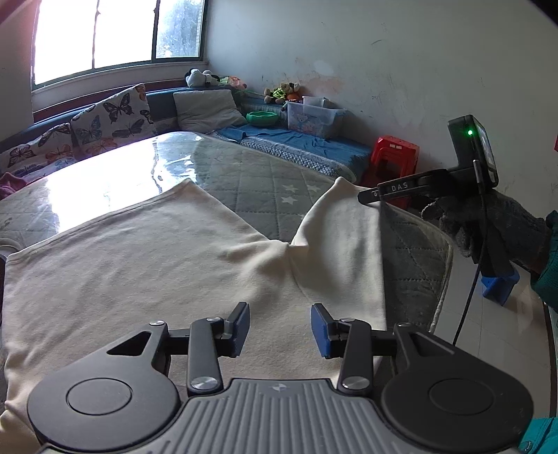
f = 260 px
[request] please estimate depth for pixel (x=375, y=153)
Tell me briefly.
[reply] 1.54 meters, roughly.
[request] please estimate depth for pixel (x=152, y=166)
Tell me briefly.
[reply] 0.39 meters, roughly.
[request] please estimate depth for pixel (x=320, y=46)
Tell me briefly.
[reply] 1.61 meters, roughly.
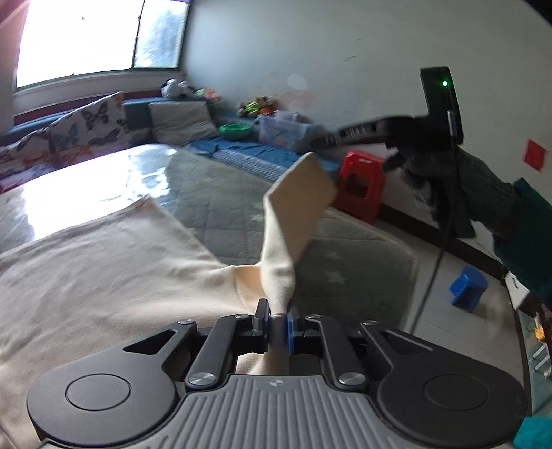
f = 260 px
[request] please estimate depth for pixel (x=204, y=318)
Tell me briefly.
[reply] 0.19 meters, roughly.
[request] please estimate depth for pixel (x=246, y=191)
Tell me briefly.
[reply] 0.41 meters, roughly.
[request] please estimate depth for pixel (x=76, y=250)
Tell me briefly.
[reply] 0.22 meters, roughly.
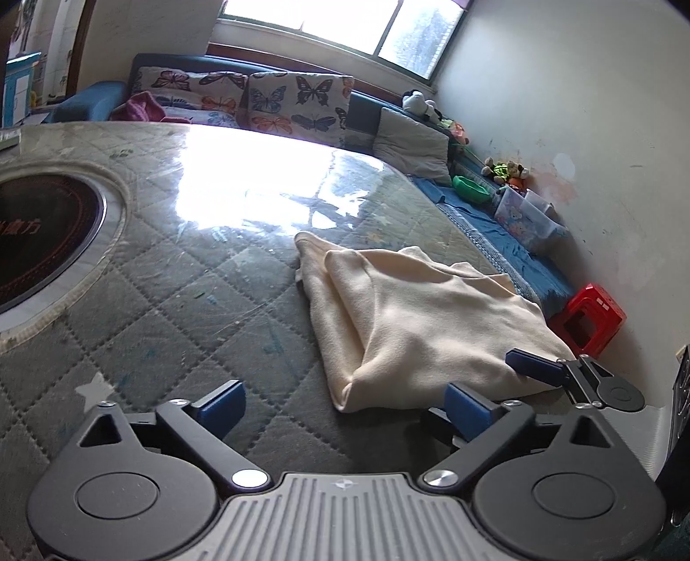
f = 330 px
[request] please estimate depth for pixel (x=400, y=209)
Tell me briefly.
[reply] 0.45 meters, roughly.
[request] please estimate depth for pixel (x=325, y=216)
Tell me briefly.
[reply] 0.35 meters, roughly.
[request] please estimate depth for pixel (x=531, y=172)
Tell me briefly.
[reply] 1.85 meters, roughly.
